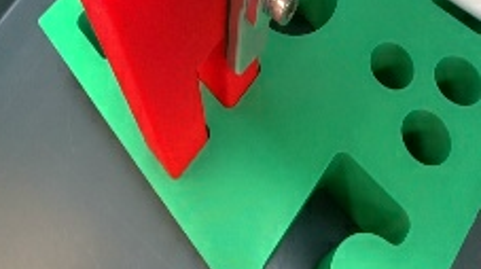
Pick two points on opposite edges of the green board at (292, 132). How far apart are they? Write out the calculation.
True size: about 17.0 cm
Edge pixels: (174, 217), (453, 18)
Size in pixels = sqrt((453 - 174)^2 + (217 - 18)^2) = 343 px
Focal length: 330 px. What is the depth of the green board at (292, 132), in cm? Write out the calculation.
Distance from the camera = focal length * true size / size in pixels = 330 * 17.0 / 343 = 16.4 cm
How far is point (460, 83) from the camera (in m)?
0.180
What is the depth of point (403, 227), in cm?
15.0
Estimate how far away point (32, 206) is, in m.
0.216
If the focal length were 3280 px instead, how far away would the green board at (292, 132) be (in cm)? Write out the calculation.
Distance from the camera = focal length * true size / size in pixels = 3280 * 17.0 / 343 = 162.6 cm
